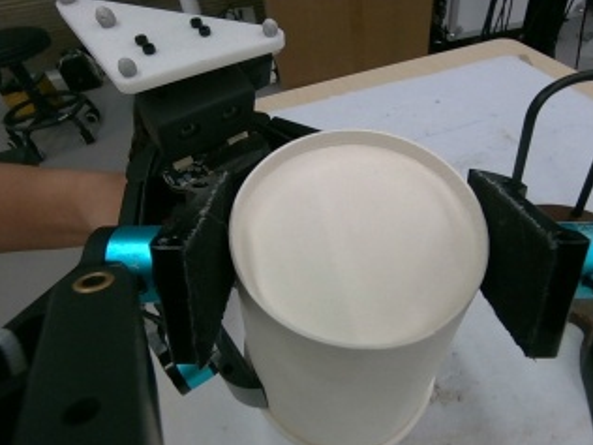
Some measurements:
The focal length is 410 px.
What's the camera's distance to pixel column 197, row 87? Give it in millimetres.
About 168 mm from the camera.

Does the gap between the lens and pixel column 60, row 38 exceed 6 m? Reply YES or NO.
NO

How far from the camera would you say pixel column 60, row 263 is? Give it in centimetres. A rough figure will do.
Approximately 127 cm.

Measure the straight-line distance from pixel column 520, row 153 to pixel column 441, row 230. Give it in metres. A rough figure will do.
Estimated: 0.21 m.

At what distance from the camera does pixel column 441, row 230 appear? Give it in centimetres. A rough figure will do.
Approximately 9 cm.

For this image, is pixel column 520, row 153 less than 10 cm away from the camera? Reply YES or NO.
NO

